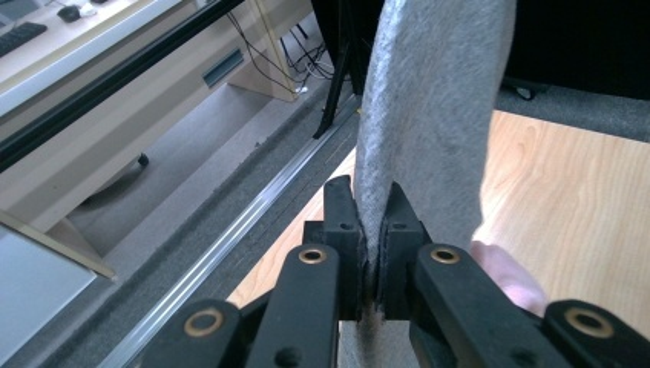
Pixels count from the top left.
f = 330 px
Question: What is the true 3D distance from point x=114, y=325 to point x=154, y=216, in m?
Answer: I get 0.46 metres.

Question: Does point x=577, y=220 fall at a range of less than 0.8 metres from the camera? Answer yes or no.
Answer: Yes

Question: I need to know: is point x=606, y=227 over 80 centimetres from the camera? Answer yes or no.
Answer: No

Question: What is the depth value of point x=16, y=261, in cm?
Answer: Around 103 centimetres.

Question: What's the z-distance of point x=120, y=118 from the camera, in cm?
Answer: Looks like 114 centimetres.

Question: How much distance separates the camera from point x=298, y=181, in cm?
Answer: That's 139 centimetres.

